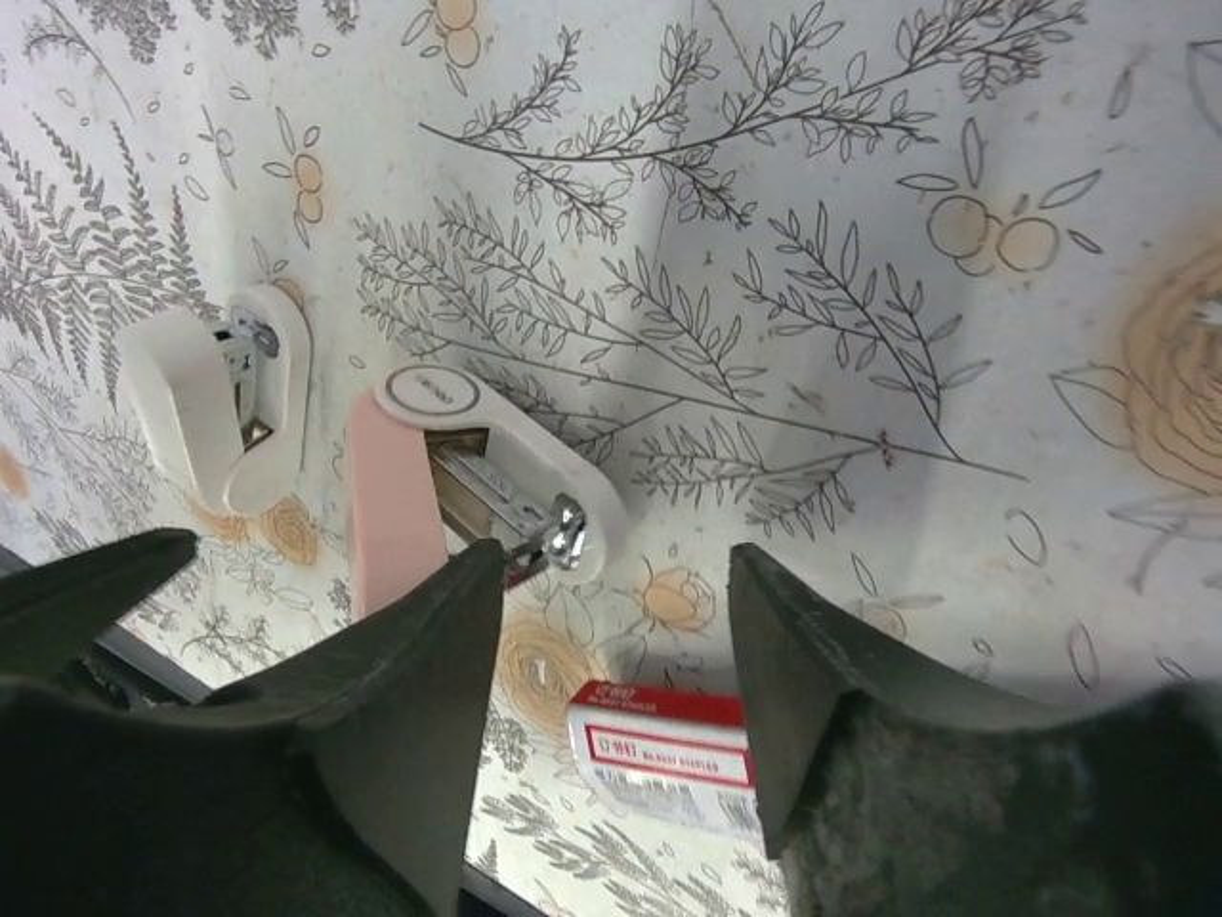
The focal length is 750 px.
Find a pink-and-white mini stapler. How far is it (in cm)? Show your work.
Pixel: (451, 469)
Endpoints: (350, 496), (586, 460)
Span in the image = sqrt((586 - 350)^2 + (496 - 460)^2) = 239 px
True span: about 4.9 cm
Depth = focal length * true span / span in the image = 750 * 4.9 / 239 = 15.4 cm
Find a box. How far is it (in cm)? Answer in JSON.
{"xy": [659, 753], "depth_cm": 16.8}
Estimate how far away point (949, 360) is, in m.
0.12
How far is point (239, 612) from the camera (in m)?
0.29
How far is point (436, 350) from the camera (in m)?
0.18
